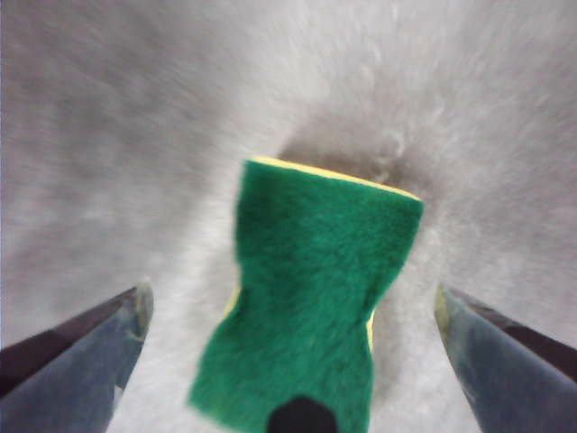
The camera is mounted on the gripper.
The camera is 17.9 cm above the table.
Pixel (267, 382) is 3.4 cm above the table.
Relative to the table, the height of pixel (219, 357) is 3.1 cm.
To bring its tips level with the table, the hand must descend 4.6 cm.
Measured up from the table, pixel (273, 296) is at 3.3 cm.
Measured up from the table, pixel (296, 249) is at 3.6 cm.
